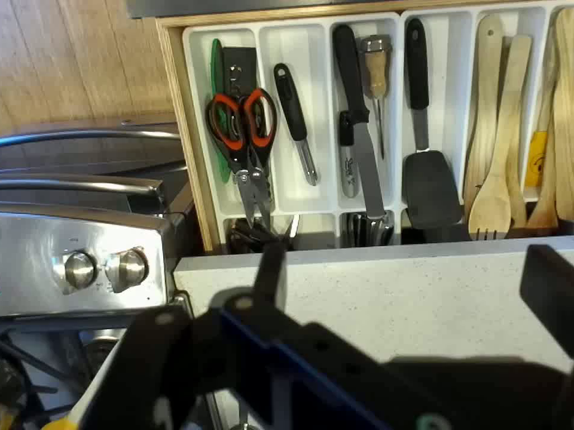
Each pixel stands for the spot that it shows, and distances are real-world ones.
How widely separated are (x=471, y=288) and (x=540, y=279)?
53.1 cm

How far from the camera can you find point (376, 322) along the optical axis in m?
0.674

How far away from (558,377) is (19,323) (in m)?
0.814

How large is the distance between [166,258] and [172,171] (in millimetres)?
358

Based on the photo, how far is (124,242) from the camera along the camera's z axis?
0.672m

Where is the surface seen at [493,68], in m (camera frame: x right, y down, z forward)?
(0.296, -0.210, 0.608)

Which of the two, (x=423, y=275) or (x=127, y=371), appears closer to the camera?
(x=127, y=371)

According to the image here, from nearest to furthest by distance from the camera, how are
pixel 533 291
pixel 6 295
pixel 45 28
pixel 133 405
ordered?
1. pixel 133 405
2. pixel 533 291
3. pixel 6 295
4. pixel 45 28

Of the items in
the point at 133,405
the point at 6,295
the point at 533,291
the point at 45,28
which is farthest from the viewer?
the point at 45,28

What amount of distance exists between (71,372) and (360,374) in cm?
81.5

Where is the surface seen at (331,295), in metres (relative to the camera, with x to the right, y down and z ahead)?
(0.068, 0.122, 0.663)

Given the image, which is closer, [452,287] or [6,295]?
[452,287]

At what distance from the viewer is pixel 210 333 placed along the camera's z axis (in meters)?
0.114

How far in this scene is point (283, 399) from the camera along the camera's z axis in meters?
0.098

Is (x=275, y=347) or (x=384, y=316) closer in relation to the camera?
(x=275, y=347)

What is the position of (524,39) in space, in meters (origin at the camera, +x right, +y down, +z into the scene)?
(0.327, -0.242, 0.582)

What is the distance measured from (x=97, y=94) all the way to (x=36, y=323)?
634 mm

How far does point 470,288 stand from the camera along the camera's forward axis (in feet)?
2.077

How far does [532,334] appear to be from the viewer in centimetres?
65.4

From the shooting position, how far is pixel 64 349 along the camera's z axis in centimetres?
74.7

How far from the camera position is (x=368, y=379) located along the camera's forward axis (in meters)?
0.082

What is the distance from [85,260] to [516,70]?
0.687m

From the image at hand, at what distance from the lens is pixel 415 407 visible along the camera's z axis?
71 millimetres
